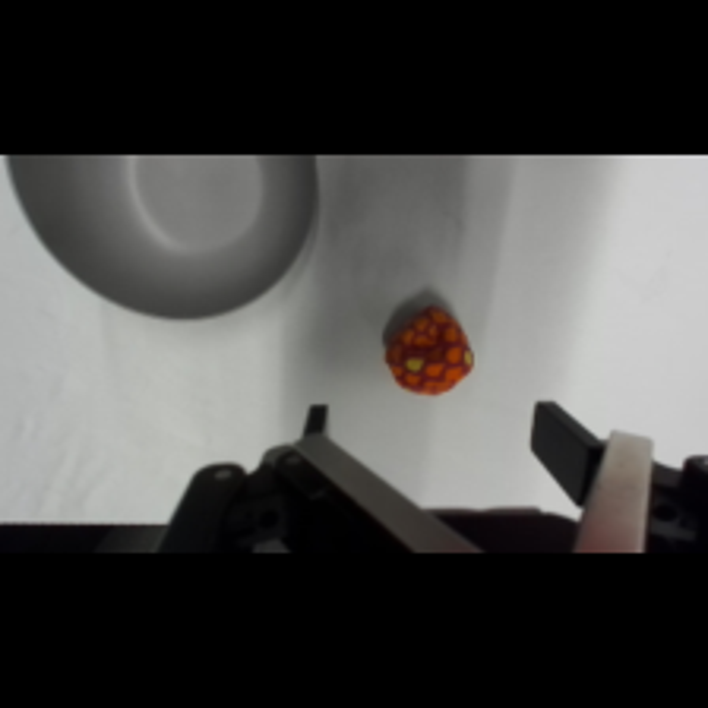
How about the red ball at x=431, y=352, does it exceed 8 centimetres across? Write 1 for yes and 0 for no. 0
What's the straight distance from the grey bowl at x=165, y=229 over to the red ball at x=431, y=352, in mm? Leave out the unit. 217
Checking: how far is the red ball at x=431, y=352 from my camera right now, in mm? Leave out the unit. 271
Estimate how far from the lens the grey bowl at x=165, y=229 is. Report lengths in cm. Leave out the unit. 29
